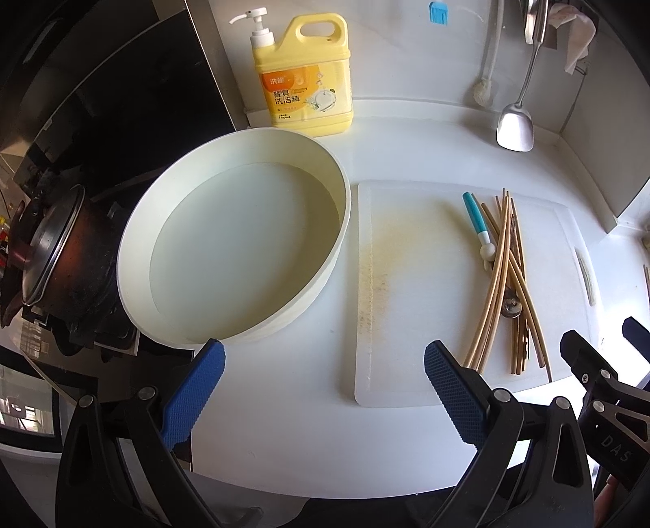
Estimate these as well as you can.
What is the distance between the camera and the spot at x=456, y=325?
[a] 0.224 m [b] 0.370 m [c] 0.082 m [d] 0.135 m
[a]
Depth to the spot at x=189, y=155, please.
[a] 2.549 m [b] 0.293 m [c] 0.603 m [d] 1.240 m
[b]
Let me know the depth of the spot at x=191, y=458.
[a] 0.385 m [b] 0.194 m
[b]
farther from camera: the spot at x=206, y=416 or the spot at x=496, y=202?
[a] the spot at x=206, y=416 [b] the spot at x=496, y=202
[b]
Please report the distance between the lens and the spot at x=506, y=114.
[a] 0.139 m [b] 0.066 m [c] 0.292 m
[c]
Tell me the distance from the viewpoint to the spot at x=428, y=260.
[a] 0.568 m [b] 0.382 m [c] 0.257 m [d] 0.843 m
[c]
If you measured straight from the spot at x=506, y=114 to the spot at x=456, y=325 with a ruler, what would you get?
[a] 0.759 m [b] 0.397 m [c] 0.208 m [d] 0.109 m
[b]
